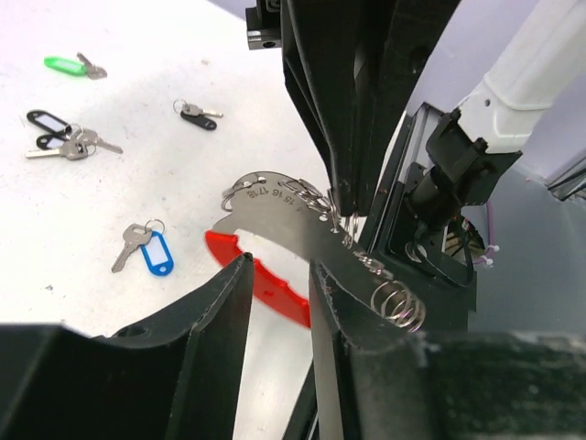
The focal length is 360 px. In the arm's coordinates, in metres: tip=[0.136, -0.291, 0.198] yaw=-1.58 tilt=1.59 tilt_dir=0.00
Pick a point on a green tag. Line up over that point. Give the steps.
Green tag: pixel (68, 66)
Where the gripper would land: (209, 388)
Gap right in the image ≈ -0.233 m
Gap up in the image ≈ 0.342 m
Image right, in the arm's axes = (cos(yaw), sin(yaw)) = (cos(-1.58), sin(-1.58)) = (-0.009, -1.000)
Image up, in the arm's axes = (-sin(yaw), cos(yaw)) = (1.000, -0.009)
Move = gap right × image right + gap up × image up = -0.233 × (-0.009, -1.000) + 0.342 × (1.000, -0.009) = (0.344, 0.230) m
Target = tip + move = (0.136, -0.291) + (0.344, 0.230) = (0.480, -0.061) m
Distance to move = √(0.344² + 0.230²) = 0.414 m
Already lined up (within 0.02 m)? 0.414 ≥ 0.02, so no
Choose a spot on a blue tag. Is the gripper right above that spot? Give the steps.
Blue tag: pixel (156, 252)
Where the gripper would land: (209, 388)
Gap right in the image ≈ -0.068 m
Gap up in the image ≈ 0.110 m
Image right, in the arm's axes = (cos(yaw), sin(yaw)) = (cos(-1.58), sin(-1.58)) = (-0.009, -1.000)
Image up, in the arm's axes = (-sin(yaw), cos(yaw)) = (1.000, -0.009)
Move = gap right × image right + gap up × image up = -0.068 × (-0.009, -1.000) + 0.110 × (1.000, -0.009) = (0.111, 0.067) m
Target = tip + move = (0.136, -0.291) + (0.111, 0.067) = (0.247, -0.224) m
Distance to move = √(0.111² + 0.067²) = 0.130 m
Lined up (within 0.02 m)? 0.130 ≥ 0.02, so no
